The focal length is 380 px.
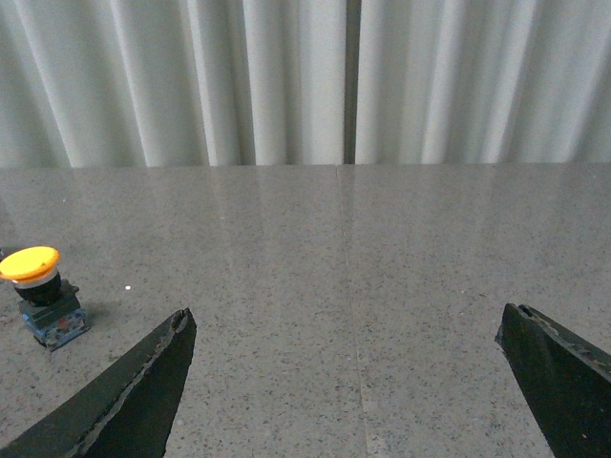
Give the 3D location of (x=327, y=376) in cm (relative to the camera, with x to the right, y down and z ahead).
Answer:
(1.6, 10.6, 28.2)

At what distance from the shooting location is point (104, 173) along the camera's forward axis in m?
0.65

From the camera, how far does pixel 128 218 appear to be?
50.8 centimetres

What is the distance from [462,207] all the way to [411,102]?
231 mm

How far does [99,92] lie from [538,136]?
2.572 ft

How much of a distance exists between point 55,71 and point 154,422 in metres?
0.73

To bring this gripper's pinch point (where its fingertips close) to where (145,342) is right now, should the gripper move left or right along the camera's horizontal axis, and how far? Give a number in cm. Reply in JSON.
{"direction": "left", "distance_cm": 4.3}

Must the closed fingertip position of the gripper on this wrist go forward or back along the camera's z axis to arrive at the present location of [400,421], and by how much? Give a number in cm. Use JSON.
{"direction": "forward", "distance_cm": 15.0}

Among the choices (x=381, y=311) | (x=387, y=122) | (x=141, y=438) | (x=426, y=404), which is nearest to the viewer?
(x=141, y=438)

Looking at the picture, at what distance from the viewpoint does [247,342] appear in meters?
0.31

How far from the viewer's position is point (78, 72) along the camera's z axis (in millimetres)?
637

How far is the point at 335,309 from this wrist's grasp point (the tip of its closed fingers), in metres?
0.25

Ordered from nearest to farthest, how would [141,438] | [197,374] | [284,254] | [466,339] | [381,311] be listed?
[141,438] → [197,374] → [466,339] → [381,311] → [284,254]

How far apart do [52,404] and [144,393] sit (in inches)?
10.05

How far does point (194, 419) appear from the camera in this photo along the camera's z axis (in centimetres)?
25.3

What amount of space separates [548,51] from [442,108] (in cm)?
18.2

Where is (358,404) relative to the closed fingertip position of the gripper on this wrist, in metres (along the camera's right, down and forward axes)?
(0.029, 0.096, 0.161)

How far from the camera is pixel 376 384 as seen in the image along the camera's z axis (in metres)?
0.28

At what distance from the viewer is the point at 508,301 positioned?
1.158 feet

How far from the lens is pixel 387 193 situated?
1.849 ft

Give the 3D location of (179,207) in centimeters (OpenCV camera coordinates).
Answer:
(-17.6, -3.6, 53.2)

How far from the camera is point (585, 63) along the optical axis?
0.60 meters

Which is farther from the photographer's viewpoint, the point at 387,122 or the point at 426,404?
the point at 387,122

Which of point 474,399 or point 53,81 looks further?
point 53,81

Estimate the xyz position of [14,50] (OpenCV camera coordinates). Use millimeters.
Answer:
(-489, -308, 634)

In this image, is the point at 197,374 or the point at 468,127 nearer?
the point at 197,374

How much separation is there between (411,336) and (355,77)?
474 millimetres
